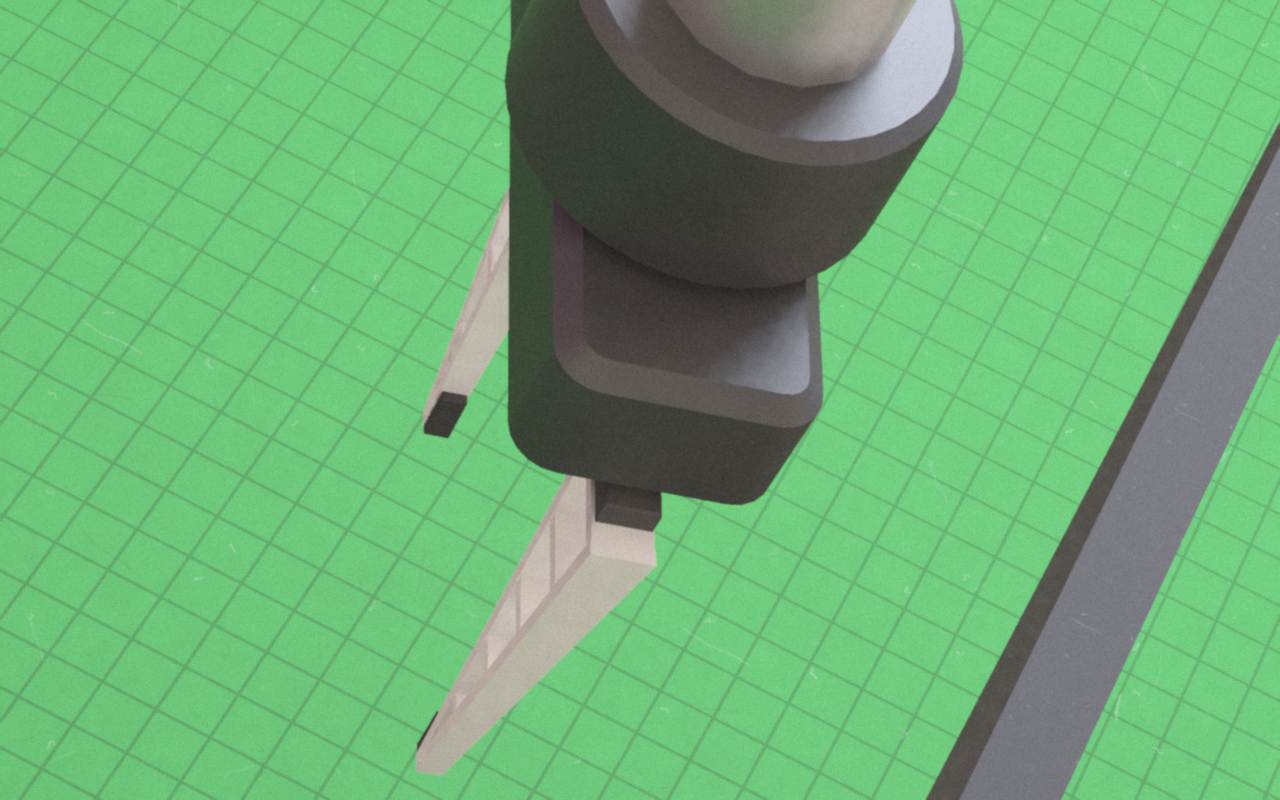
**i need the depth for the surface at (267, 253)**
2.02 m

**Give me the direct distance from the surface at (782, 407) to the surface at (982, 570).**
1.31 m

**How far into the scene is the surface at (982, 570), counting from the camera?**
2.00 m

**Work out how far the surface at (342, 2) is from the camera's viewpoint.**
2.14 m

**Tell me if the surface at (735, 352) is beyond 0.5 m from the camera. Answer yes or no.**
yes

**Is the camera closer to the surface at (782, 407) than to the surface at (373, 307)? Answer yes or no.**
yes

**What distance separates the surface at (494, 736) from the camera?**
1.88 m

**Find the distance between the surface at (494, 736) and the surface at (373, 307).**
0.25 m

